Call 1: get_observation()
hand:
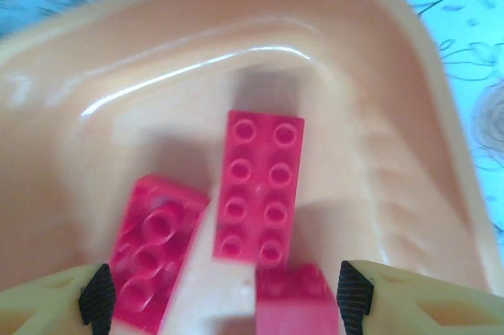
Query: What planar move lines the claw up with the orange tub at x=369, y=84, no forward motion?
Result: 6.1 cm to the right, 2.8 cm up
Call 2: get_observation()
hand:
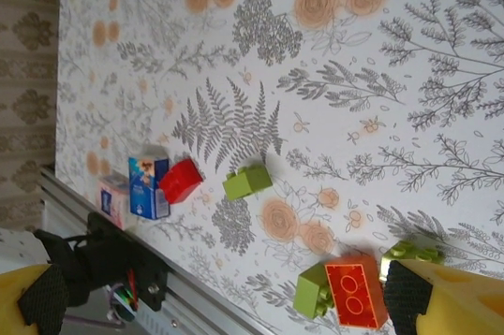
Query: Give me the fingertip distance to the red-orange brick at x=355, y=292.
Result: 22.0 cm
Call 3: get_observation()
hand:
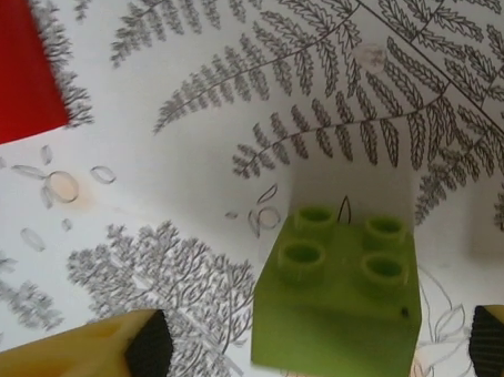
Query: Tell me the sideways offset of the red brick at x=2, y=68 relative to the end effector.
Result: 7.1 cm to the left
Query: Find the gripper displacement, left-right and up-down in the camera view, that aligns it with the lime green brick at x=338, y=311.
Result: 0.3 cm to the right, 1.4 cm up
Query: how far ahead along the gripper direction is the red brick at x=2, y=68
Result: 2.7 cm
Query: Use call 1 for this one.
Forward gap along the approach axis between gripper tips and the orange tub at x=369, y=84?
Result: 7.8 cm
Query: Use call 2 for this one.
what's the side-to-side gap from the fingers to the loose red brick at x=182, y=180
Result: 4.3 cm to the left
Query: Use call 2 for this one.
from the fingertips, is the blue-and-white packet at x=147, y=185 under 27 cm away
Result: no
